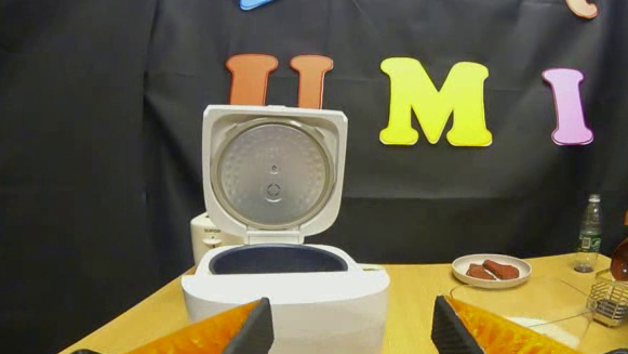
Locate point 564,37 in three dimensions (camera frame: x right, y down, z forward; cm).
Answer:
(84.5, -53.8, 85.4)

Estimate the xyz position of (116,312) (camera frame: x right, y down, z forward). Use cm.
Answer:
(-58.0, 44.1, 79.8)

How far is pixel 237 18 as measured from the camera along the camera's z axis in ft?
3.120

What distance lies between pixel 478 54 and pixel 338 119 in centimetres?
68.6

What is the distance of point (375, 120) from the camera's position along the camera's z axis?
37.69 inches

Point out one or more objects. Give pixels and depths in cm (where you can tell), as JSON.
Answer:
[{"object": "white rice cooker", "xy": [283, 319], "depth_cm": 29.8}, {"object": "wire chopstick holder", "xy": [615, 299]}, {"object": "clear glass bowl", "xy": [532, 302]}]

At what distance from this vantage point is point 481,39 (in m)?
0.910

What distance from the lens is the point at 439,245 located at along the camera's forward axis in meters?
0.942

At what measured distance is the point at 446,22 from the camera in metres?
0.916

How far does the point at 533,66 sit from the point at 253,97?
34.98 inches

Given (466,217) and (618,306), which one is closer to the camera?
(618,306)

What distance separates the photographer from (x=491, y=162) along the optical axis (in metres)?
0.918

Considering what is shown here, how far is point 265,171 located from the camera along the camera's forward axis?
537 mm

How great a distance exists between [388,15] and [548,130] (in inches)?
25.64

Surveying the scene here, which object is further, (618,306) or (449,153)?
(449,153)

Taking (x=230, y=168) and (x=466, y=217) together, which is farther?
(x=466, y=217)

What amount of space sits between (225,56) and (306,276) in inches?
32.93

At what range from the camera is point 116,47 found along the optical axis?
0.780 m
